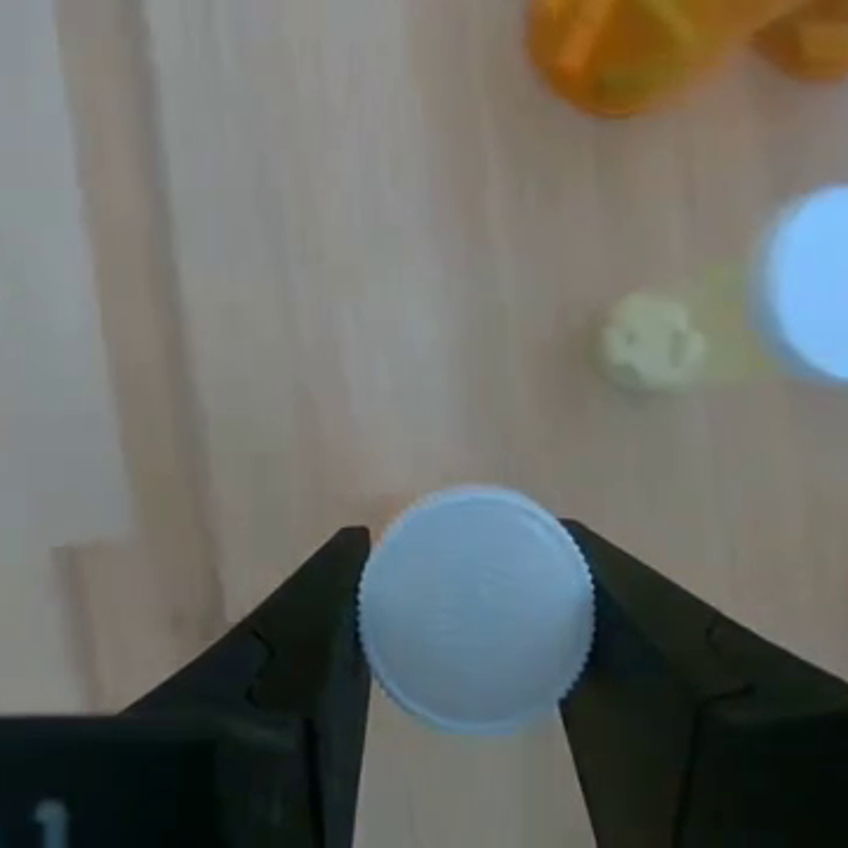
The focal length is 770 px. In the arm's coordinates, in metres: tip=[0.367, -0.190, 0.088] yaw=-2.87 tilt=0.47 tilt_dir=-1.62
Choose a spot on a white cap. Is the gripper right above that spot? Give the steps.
White cap: at (477, 592)
Spot straight below the gripper: (449, 558)
Error right in the picture: about -0.003 m
Error up in the picture: about -0.002 m
Picture right, in the arm's axes = (cos(yaw), sin(yaw)) = (cos(-2.87), sin(-2.87)) = (-0.963, -0.268)
Picture up, in the arm's axes = (-sin(yaw), cos(yaw)) = (0.268, -0.963)
Move = error right * picture right + error up * picture up = -0.003 * (-0.963, -0.268) + (-0.002) * (0.268, -0.963) = (0.002, 0.003) m
New position = tip + move = (0.367, -0.190) + (0.002, 0.003) = (0.369, -0.187) m
Length of the move = sqrt(0.002^2 + 0.003^2) = 0.004 m
Lined up (within 0.02 m)? 0.004 < 0.02, so yes
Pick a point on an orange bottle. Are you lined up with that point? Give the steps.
Orange bottle: at (618, 50)
Spot straight below the gripper: (449, 558)
Error right in the picture: about 0.038 m
Error up in the picture: about 0.091 m
Picture right, in the arm's axes = (cos(yaw), sin(yaw)) = (cos(-2.87), sin(-2.87)) = (-0.963, -0.268)
Picture up, in the arm's axes = (-sin(yaw), cos(yaw)) = (0.268, -0.963)
Move = error right * picture right + error up * picture up = 0.038 * (-0.963, -0.268) + 0.091 * (0.268, -0.963) = (-0.012, -0.098) m
New position = tip + move = (0.367, -0.190) + (-0.012, -0.098) = (0.355, -0.288) m
Length of the move = sqrt((-0.012)^2 + (-0.098)^2) = 0.099 m
Lined up (within 0.02 m)? 0.099 >= 0.02, so no
